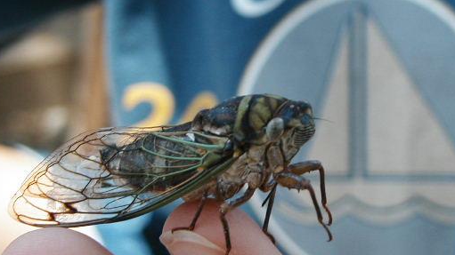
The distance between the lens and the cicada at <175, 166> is 15.7 cm.
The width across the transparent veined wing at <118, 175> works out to 1.5 cm.
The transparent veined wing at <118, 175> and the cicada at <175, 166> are 1.1 cm apart.
